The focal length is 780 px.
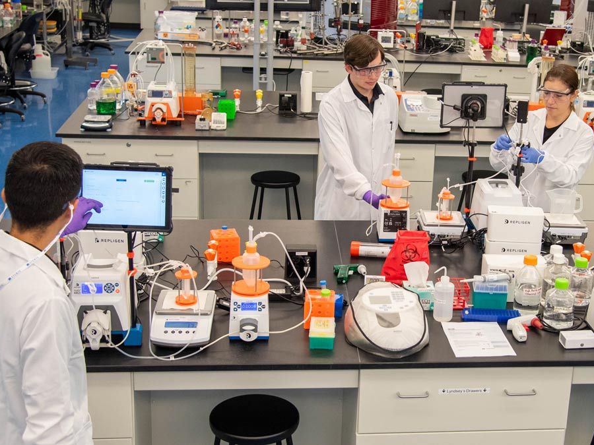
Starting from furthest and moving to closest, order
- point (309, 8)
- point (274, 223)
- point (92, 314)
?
point (309, 8), point (274, 223), point (92, 314)

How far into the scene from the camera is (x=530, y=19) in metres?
8.16

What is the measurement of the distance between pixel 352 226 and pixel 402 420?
111 centimetres

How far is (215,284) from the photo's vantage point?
9.21 feet

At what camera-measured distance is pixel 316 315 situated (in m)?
2.52

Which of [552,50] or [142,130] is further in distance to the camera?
[552,50]

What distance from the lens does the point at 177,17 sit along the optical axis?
6.84 metres

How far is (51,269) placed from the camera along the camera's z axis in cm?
179

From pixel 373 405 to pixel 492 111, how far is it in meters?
1.92

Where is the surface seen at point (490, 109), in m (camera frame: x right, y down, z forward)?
(0.94, -0.55, 3.79)

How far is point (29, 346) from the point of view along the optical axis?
1.71 metres

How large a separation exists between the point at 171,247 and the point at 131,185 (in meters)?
0.72

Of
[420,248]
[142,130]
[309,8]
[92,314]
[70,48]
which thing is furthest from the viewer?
[70,48]

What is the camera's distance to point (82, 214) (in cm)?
214

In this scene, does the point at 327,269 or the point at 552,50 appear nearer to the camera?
the point at 327,269

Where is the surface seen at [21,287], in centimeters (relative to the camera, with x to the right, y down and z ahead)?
(-60, 14, 172)

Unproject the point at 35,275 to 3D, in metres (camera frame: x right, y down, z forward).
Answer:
(-0.58, 0.12, 1.74)

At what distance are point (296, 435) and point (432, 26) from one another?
21.8 ft

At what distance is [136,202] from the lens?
2387mm

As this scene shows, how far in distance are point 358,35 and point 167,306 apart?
1.67 metres

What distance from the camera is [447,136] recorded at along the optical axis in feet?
15.6

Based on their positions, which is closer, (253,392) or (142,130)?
(253,392)

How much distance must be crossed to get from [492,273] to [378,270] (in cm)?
44
